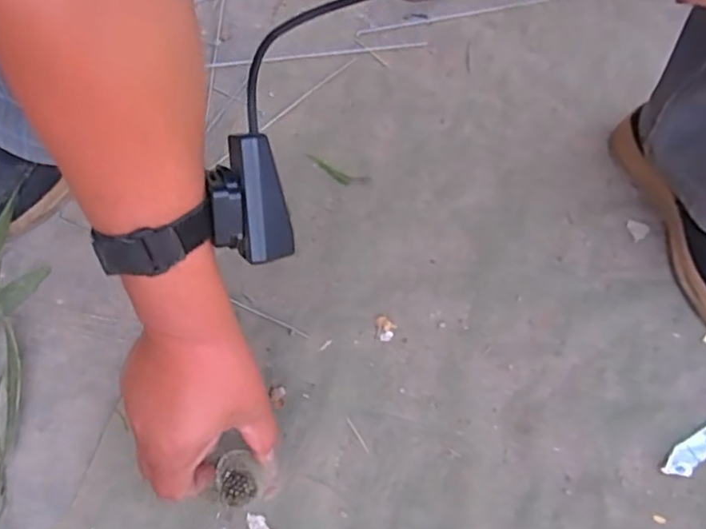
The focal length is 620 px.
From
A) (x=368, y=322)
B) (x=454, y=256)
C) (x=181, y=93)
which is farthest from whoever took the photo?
(x=454, y=256)

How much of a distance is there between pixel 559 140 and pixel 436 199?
14.7 cm

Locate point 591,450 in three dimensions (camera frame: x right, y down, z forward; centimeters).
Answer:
(16.7, 13.6, 46.7)

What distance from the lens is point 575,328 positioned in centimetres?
53.7

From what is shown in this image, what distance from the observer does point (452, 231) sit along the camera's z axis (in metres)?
0.60

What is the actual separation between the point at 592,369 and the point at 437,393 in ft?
0.40

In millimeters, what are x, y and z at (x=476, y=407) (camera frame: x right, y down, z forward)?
(92, 111, 486)

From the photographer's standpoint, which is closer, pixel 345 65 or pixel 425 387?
pixel 425 387

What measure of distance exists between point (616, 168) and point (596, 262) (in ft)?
0.39

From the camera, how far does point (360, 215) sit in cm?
60.2

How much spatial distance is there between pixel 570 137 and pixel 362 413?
0.37 meters

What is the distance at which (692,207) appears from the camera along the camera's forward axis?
1.799 feet

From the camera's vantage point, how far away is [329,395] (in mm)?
476

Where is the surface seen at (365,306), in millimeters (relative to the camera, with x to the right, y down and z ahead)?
(8, 38, 537)

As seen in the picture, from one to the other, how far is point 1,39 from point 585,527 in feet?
1.44

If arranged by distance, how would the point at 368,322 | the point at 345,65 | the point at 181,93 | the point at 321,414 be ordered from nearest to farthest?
the point at 181,93, the point at 321,414, the point at 368,322, the point at 345,65

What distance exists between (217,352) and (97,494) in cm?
16.3

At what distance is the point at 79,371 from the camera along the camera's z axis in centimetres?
47.3

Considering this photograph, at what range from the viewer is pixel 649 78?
2.492 feet

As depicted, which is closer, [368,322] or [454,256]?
[368,322]

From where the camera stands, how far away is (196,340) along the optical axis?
352 mm

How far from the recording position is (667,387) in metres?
0.51

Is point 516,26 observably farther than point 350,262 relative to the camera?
Yes
